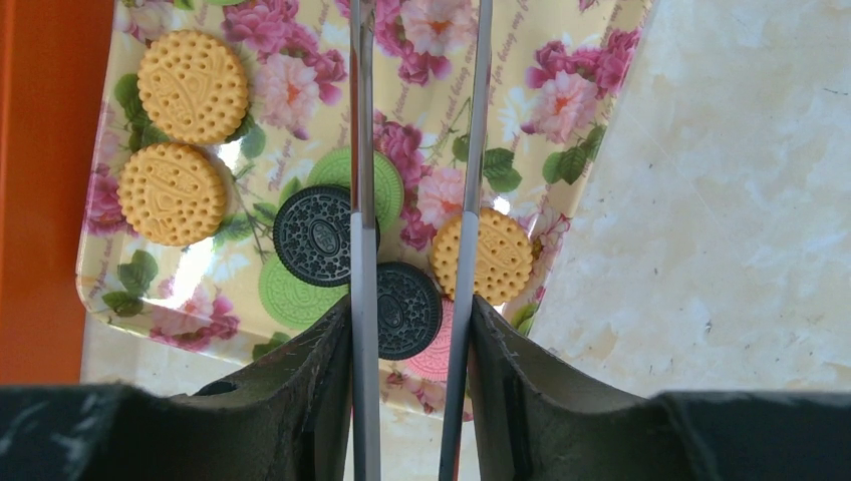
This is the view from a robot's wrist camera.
Moving leftward in the image from the orange cookie at 173,195, is the gripper heading toward or away from the black cookie at 408,296?
Answer: away from
With pixel x increasing to the right, is the image centre's x minus the orange cookie at 173,195's x-coordinate positive or negative?
Answer: positive
